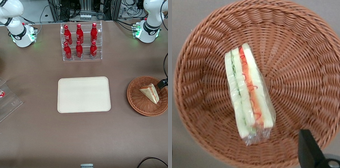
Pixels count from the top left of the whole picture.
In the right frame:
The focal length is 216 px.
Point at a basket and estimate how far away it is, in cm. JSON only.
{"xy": [312, 66], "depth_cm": 39.0}
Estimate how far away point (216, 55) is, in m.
0.392
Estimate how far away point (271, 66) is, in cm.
39.3
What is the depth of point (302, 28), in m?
0.362
